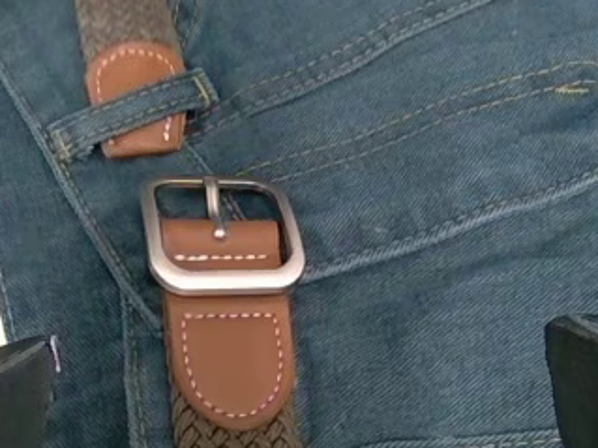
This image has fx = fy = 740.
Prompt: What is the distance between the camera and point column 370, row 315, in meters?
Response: It's about 0.207 meters away.

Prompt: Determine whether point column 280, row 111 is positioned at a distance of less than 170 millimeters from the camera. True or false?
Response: false

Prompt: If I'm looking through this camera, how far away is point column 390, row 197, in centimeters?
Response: Approximately 22.1 centimeters.

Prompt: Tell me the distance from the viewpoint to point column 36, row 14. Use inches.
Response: Roughly 9.8 inches from the viewpoint.

